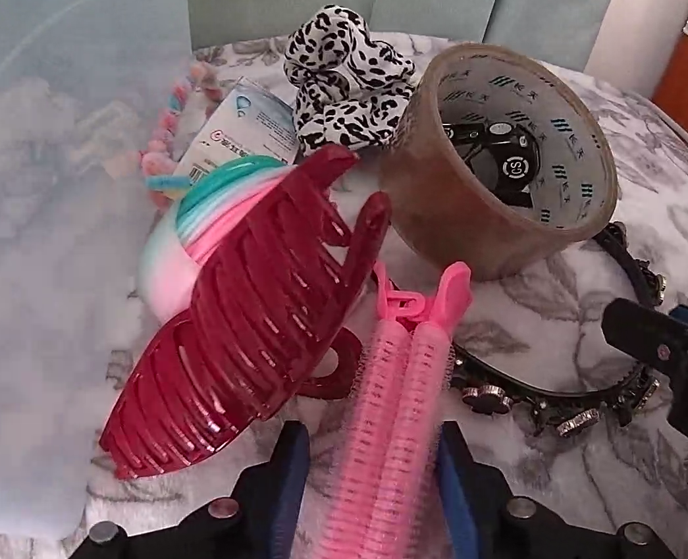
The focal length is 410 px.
camera-nearest of point (482,508) and point (198,117): point (482,508)
camera-nearest of point (598,527) and point (510,281): point (598,527)
camera-nearest of point (592,20) and point (601,216): point (601,216)
point (513,343) depth value: 14.2 centimeters
distance point (198,117) to point (601,216): 17.1 centimeters
Distance (point (510,281), point (598,527)): 10.5 centimeters
